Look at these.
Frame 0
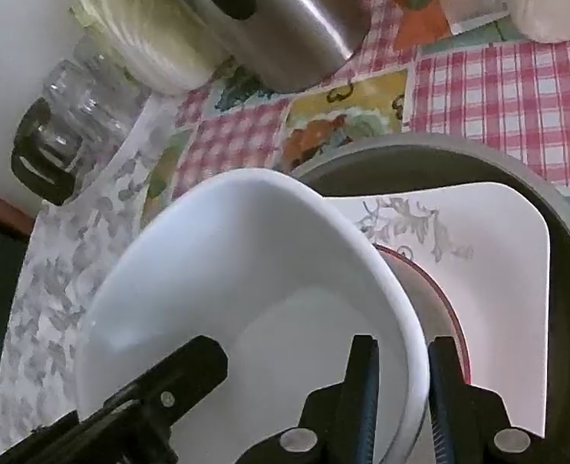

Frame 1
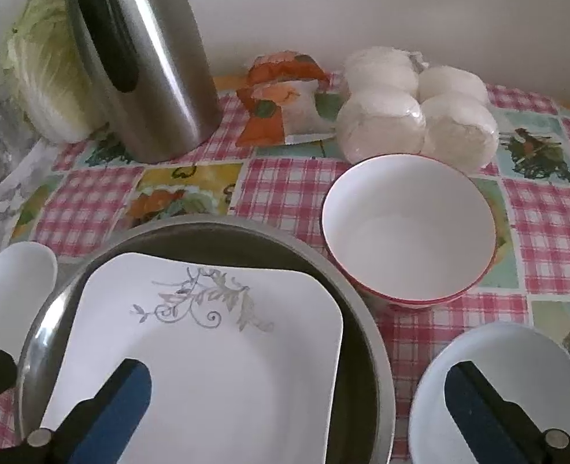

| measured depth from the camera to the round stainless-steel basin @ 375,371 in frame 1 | 0.16 m |
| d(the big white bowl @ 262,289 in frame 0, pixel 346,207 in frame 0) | 0.10 m |
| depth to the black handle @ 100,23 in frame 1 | 0.20 m |
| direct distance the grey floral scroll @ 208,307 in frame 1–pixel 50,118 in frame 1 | 0.33 m |
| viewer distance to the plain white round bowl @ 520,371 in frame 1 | 0.17 m |
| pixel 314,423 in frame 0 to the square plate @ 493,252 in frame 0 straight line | 0.15 m |
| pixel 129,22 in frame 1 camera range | 0.24 m |
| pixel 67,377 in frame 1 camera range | 0.18 m |
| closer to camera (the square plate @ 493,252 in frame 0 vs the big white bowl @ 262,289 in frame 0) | The big white bowl |
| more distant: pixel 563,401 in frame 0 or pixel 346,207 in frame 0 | Pixel 346,207 in frame 0 |
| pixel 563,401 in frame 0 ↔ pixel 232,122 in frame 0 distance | 0.38 m |
